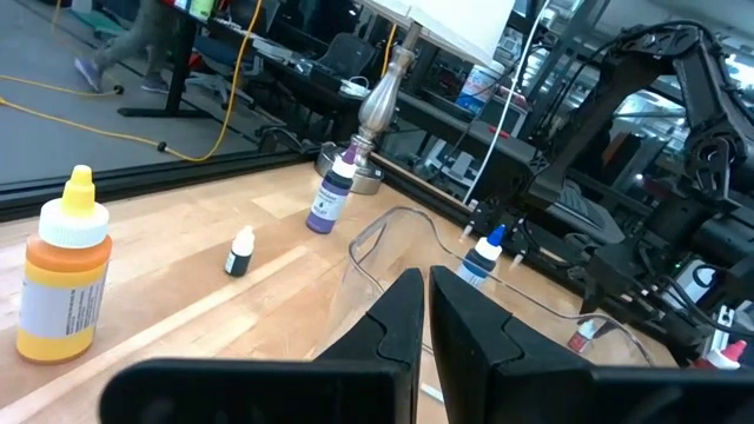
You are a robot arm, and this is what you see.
If you cut the picture in two and binned the half with the white cap at column 242, row 247, which half, left or right, did you bin?
A: left B: right
Answer: A
From the middle of the image, which direction, left or right, should a sideways sweep go so that it meets the white cap at column 242, row 247 on its way to the border?
A: right B: left
Answer: B
If the blue bottle at column 333, row 192 switched sides relative to the gripper, would it end up on the camera's right?
A: no B: yes
Answer: B
